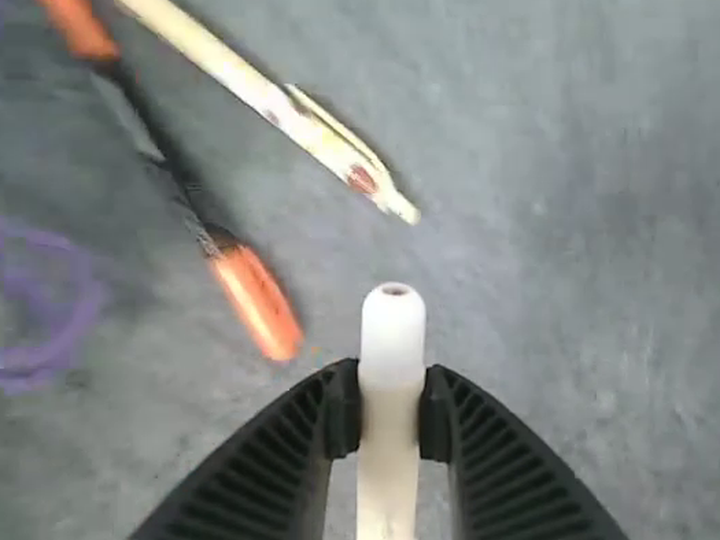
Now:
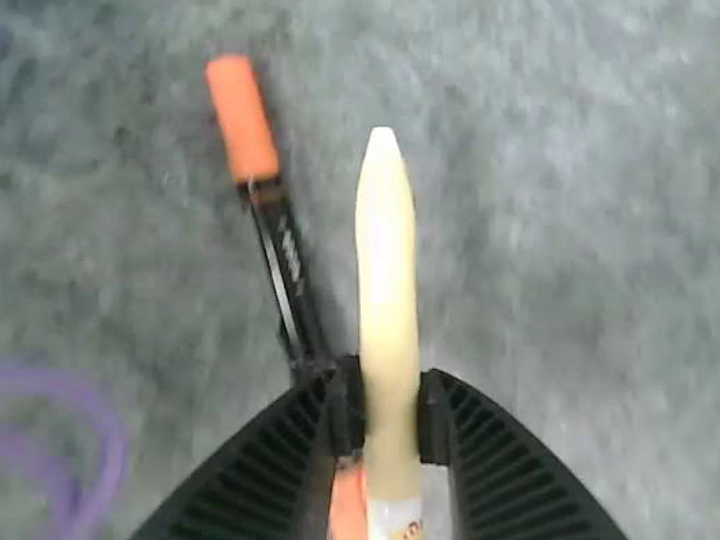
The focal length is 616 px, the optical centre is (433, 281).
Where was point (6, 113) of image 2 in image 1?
out of view
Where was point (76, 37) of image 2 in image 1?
out of view
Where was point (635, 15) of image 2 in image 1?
out of view
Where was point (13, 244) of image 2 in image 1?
out of view
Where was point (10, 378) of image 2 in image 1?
out of view
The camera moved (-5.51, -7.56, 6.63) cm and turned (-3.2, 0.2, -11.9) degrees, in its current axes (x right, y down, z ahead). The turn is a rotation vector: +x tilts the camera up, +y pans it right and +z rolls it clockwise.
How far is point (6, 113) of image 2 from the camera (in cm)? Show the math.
Match in image 1: out of view, so can't triangulate
Estimated depth: about 14.1 cm
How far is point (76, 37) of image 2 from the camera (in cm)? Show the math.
Match in image 1: out of view, so can't triangulate
Estimated depth: about 13.8 cm
